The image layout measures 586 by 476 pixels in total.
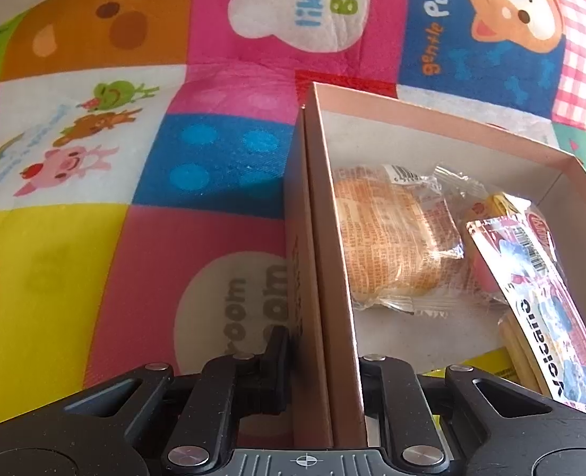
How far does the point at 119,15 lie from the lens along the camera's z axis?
11.60 inches

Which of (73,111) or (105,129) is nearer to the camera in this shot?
(105,129)

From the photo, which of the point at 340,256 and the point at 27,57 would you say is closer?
the point at 340,256

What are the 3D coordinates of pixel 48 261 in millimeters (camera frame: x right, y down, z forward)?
(-121, 11, 168)

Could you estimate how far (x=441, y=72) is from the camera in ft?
1.137

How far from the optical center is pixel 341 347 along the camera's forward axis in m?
0.098

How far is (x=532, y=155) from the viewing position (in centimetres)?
21.8

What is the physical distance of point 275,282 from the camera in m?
0.184

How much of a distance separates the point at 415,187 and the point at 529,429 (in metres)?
0.152

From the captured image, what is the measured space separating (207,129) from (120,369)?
0.552 ft

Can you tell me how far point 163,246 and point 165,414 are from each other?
11.5 centimetres

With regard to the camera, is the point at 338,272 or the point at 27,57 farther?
the point at 27,57

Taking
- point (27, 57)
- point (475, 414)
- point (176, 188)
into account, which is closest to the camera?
point (475, 414)

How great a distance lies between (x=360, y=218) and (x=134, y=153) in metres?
0.148

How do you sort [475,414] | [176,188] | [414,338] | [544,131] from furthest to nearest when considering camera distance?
[544,131] → [176,188] → [414,338] → [475,414]

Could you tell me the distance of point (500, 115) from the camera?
14.21 inches

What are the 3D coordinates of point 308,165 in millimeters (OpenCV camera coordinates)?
(6, -30, 160)

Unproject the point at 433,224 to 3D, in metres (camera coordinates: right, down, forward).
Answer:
(0.066, -0.006, 0.178)

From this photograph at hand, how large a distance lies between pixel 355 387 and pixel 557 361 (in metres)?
0.110

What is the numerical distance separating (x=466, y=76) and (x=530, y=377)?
31.5 centimetres

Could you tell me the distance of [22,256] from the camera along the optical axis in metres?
0.168

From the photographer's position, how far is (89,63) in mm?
302

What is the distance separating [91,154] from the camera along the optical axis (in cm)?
23.1
